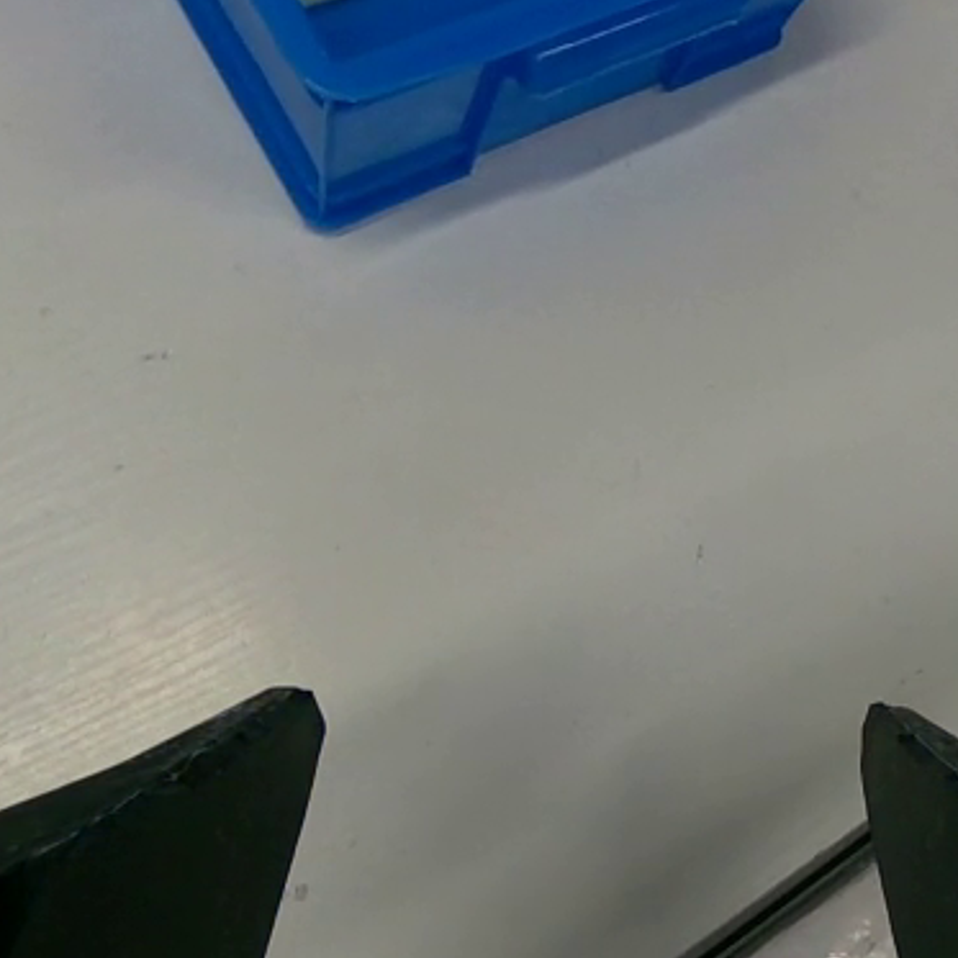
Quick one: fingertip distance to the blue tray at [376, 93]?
168 mm.
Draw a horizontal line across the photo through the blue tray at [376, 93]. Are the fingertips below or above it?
Below.
